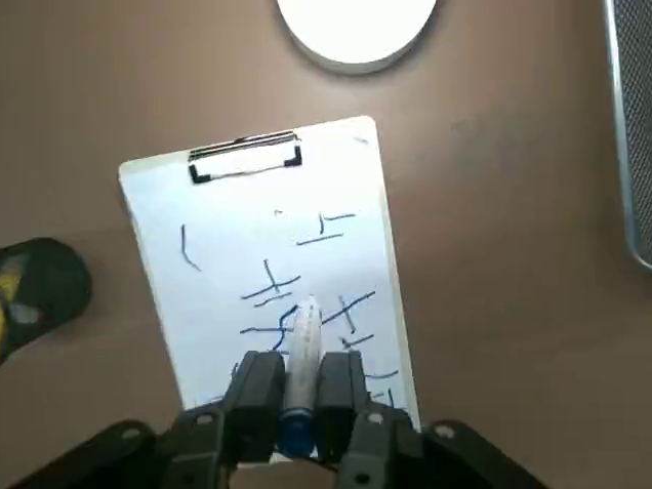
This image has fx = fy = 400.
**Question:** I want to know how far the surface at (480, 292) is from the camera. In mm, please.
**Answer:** 352 millimetres

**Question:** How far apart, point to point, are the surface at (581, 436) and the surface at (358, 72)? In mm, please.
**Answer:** 396 millimetres

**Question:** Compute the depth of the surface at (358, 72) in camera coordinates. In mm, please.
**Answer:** 314 millimetres

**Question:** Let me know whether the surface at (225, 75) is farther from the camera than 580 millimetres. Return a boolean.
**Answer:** False

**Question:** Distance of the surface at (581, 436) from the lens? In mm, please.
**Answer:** 376 millimetres

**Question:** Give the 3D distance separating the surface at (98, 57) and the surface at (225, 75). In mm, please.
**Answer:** 106 millimetres

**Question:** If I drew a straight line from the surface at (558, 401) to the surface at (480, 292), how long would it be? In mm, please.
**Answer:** 135 millimetres

